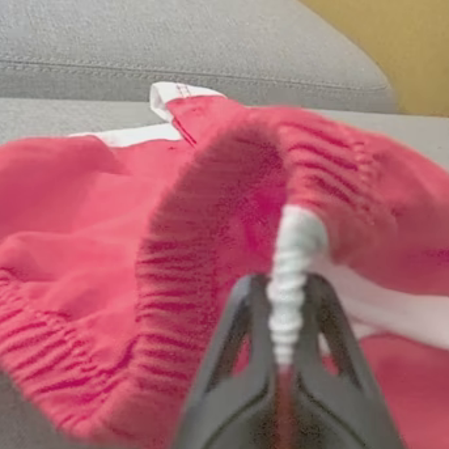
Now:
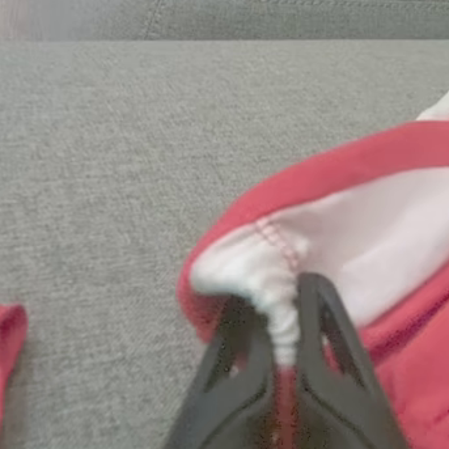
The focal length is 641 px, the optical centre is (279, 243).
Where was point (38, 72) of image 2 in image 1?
out of view
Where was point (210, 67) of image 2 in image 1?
out of view
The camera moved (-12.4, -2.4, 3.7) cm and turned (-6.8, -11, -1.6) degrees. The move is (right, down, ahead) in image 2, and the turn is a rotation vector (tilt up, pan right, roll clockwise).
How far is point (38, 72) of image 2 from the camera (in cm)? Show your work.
Match in image 1: out of view, so can't triangulate
Depth ≈ 22.3 cm
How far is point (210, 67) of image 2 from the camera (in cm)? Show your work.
Match in image 1: out of view, so can't triangulate
Depth ≈ 24.7 cm
